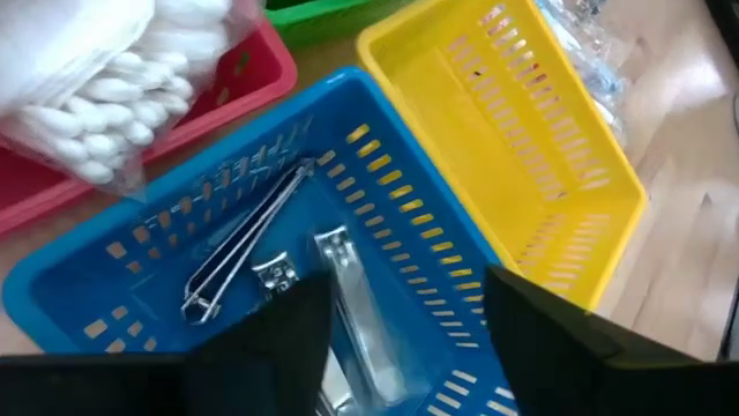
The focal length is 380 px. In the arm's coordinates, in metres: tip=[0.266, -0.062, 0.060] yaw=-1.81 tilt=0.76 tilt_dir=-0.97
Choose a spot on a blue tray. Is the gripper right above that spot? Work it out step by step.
Blue tray: pixel (137, 242)
Going straight down, the gripper lands at: (317, 279)
Offset right in the picture ≈ -0.068 m
Offset up in the picture ≈ 0.010 m
Picture right, in the arm's axes = (cos(yaw), sin(yaw)) = (cos(-1.81), sin(-1.81)) = (-0.237, -0.972)
Picture up, in the arm's axes = (-sin(yaw), cos(yaw)) = (0.972, -0.237)
Move = offset right × picture right + offset up × picture up = -0.068 × (-0.237, -0.972) + 0.010 × (0.972, -0.237) = (0.026, 0.064) m
Goal = tip + move = (0.266, -0.062) + (0.026, 0.064) = (0.292, 0.002) m
Length of the move = √(0.026² + 0.064²) = 0.069 m
Lined up (within 0.02 m)? 0.069 ≥ 0.02, so no
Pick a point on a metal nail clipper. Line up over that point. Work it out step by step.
Metal nail clipper: pixel (351, 306)
Going straight down, the gripper lands at: (317, 279)
Offset right in the picture ≈ 0.014 m
Offset up in the picture ≈ -0.011 m
Picture right, in the arm's axes = (cos(yaw), sin(yaw)) = (cos(-1.81), sin(-1.81)) = (-0.237, -0.972)
Picture up, in the arm's axes = (-sin(yaw), cos(yaw)) = (0.972, -0.237)
Move = offset right × picture right + offset up × picture up = 0.014 × (-0.237, -0.972) + (-0.011) × (0.972, -0.237) = (-0.014, -0.011) m
Goal = tip + move = (0.266, -0.062) + (-0.014, -0.011) = (0.252, -0.073) m
Length of the move = √((-0.014)² + (-0.011)²) = 0.018 m
Lined up before the move (within 0.02 m)? 0.018 < 0.02, so yes
